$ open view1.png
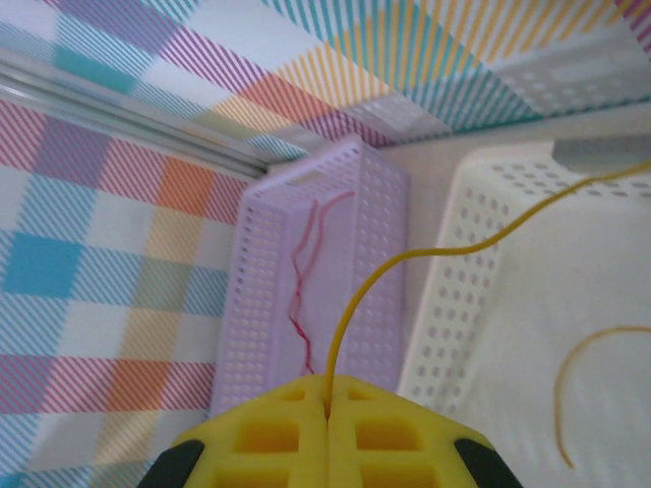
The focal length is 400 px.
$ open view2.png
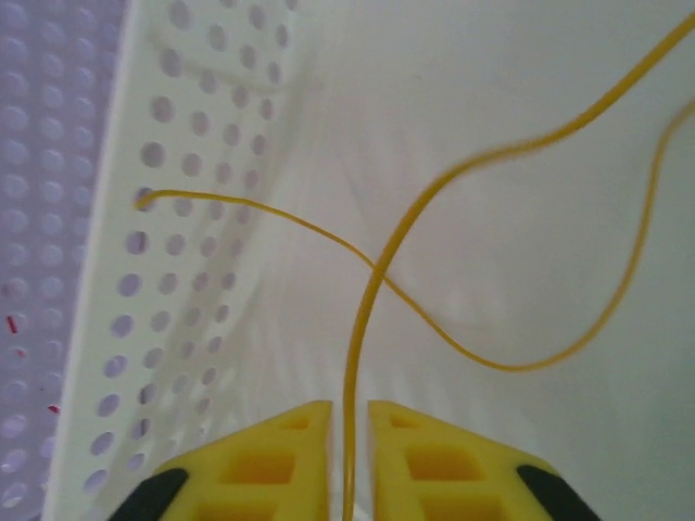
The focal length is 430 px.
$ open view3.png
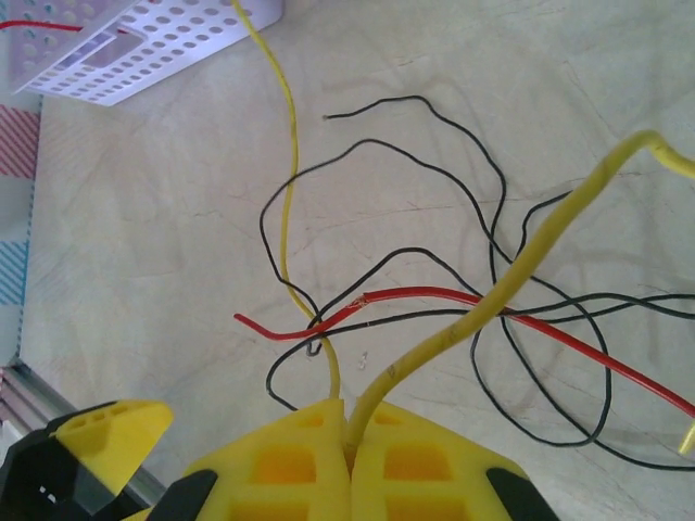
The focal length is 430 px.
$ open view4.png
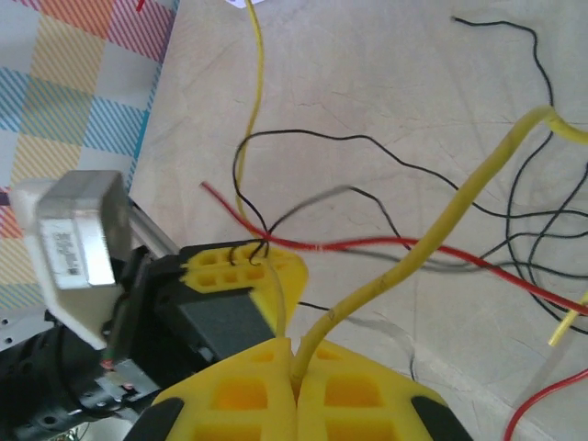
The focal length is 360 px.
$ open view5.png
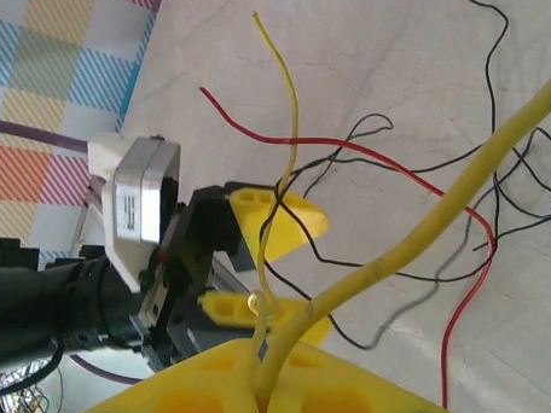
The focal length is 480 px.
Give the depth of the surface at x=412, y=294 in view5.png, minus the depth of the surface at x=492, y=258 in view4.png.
12.7 centimetres
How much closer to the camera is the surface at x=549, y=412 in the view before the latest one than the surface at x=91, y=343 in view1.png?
42.5 centimetres
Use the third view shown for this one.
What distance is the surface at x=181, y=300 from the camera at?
~34.4 centimetres
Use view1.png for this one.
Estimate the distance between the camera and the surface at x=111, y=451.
~65.7 centimetres
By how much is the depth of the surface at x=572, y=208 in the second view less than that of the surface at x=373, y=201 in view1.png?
24.8 centimetres
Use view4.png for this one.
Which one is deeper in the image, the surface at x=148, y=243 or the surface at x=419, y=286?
the surface at x=148, y=243
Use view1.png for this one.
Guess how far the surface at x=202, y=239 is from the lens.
~72.3 centimetres
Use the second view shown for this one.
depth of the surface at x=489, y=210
~15.4 centimetres
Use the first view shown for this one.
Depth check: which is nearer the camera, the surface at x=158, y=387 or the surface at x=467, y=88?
the surface at x=467, y=88
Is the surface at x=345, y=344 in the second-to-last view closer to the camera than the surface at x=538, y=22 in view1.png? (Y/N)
N
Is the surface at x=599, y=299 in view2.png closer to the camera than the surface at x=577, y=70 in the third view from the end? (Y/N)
Y
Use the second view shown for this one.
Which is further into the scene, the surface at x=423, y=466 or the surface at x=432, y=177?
the surface at x=432, y=177
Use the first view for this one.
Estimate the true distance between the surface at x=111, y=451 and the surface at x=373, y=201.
~61.7 centimetres
